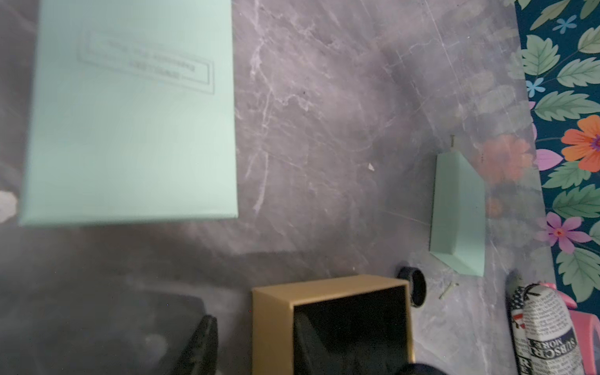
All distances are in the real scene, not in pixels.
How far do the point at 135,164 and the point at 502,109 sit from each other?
443mm

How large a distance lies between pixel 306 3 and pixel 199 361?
162 mm

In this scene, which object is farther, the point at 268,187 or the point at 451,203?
the point at 451,203

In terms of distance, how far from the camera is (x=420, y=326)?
188 millimetres

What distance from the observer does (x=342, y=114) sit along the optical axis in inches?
6.18

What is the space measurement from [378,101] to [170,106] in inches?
5.86

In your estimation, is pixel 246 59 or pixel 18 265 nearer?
pixel 18 265

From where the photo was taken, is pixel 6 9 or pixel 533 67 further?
pixel 533 67

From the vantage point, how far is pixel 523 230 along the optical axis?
373mm

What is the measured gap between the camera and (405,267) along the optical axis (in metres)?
0.180

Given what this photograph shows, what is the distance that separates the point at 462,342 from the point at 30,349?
10.32 inches

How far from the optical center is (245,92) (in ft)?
0.367

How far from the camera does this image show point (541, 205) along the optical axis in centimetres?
45.8

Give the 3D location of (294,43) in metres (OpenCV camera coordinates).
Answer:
(-0.004, -0.070, 0.136)

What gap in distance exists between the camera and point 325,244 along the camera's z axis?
5.35 inches

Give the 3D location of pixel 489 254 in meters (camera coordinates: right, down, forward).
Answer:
(0.175, 0.058, 0.285)

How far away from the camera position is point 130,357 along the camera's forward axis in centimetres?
7.5

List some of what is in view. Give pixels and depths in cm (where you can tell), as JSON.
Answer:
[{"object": "mint-green lid", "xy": [131, 98], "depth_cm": 5.9}, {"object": "loose ring", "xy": [416, 286]}]
